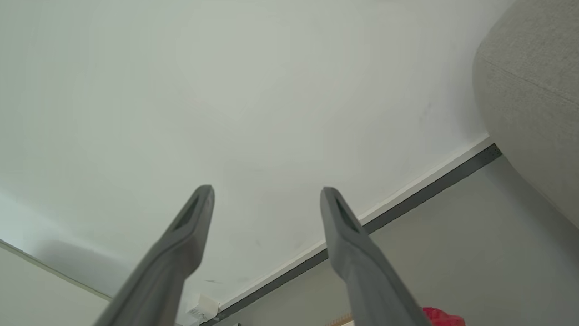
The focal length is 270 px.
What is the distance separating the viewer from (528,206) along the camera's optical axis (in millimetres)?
531

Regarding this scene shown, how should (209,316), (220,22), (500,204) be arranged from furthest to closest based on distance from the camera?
(209,316) → (500,204) → (220,22)

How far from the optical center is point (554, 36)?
27.8 centimetres

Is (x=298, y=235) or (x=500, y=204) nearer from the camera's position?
(x=500, y=204)

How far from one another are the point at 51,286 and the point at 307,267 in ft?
2.497

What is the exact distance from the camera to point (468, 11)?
0.490 meters

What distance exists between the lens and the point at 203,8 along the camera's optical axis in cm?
48.7

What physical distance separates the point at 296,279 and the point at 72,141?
0.767m

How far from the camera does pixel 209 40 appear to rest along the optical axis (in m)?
0.517

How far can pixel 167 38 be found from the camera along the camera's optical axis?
514 mm

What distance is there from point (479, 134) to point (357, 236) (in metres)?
0.666

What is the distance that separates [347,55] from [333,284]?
23.59 inches

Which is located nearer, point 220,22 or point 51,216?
point 220,22

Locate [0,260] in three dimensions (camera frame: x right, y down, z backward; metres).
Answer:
(-0.787, 0.265, -0.638)

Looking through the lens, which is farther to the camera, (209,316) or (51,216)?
(209,316)

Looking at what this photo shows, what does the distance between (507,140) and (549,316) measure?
286 millimetres

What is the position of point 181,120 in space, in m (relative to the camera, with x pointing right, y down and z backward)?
(-0.250, -0.096, -0.607)

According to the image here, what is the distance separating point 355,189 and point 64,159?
765mm

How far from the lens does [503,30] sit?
1.160 feet

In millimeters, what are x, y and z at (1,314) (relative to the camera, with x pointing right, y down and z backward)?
(-712, 374, -565)

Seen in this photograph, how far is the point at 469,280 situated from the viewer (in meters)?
0.525

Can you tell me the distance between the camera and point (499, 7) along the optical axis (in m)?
0.485

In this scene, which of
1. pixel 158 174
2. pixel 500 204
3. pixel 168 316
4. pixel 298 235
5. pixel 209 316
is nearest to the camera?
pixel 168 316
